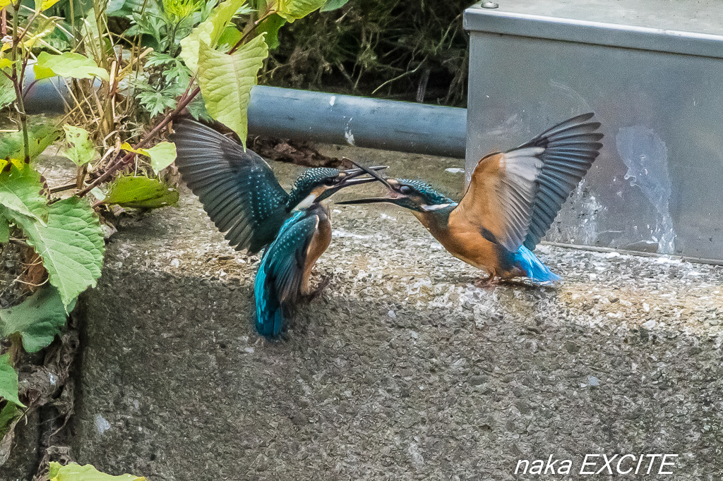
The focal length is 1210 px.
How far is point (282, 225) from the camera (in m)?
0.873
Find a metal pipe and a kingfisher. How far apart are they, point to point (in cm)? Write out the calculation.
Metal pipe: at (325, 119), depth ≈ 101.4 cm
Kingfisher: at (506, 200), depth ≈ 84.4 cm
Offset in the image plane ≈ 15.0 cm
Depth offset = 101.4 - 84.4 = 17.0 cm
Distance = √(offset in the image plane² + depth offset²) = √(15.0² + 17.0²) = 22.7 cm
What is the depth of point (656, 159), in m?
0.912
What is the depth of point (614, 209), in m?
0.944
